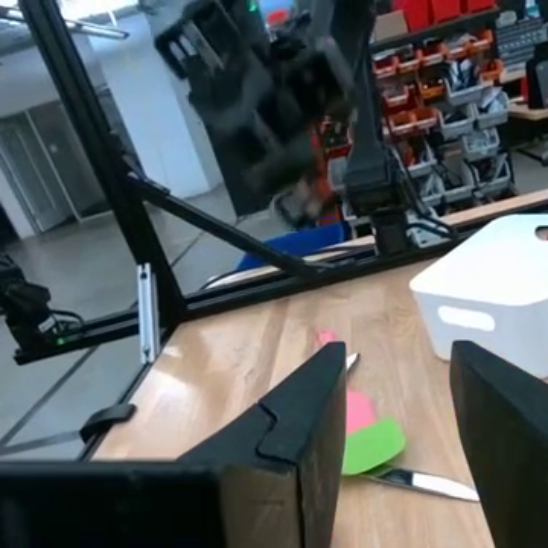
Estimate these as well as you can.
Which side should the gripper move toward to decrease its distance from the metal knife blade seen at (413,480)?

right

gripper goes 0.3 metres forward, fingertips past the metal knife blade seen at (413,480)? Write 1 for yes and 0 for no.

1

